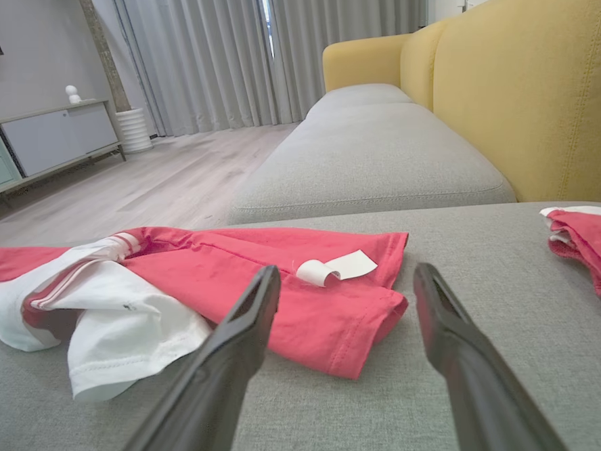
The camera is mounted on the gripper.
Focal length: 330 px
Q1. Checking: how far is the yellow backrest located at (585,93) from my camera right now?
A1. 42.8 centimeters

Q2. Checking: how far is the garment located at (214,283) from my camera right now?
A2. 26.1 centimeters

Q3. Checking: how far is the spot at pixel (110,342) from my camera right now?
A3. 21.0 centimeters

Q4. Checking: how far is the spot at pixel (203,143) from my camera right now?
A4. 325.0 centimeters

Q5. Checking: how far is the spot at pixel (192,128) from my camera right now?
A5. 391.8 centimeters

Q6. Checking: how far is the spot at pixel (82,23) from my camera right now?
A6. 308.8 centimeters

